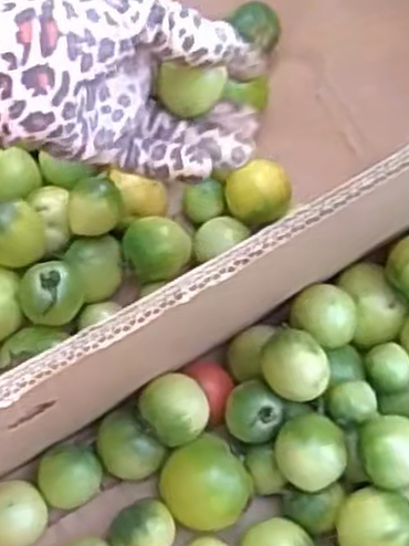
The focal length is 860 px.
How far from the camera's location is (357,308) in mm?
513

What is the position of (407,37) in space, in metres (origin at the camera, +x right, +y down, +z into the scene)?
(0.139, -0.164, 0.626)

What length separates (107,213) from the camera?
487 millimetres

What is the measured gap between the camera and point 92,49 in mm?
338

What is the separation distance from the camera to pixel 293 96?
1.937ft

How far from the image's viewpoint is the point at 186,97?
1.328 feet

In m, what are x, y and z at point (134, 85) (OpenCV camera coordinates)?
(-0.032, -0.085, 0.391)

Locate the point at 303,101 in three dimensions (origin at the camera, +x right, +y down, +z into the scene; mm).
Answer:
(64, -115, 592)

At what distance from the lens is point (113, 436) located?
47.3 centimetres

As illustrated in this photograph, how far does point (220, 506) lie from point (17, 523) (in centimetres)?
10.8

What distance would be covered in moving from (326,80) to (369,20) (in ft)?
0.185

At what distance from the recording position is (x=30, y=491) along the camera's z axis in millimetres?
460

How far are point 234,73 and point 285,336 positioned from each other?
141 millimetres

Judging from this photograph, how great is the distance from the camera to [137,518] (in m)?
0.462

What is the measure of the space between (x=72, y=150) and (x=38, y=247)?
0.120m

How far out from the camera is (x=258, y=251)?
329mm
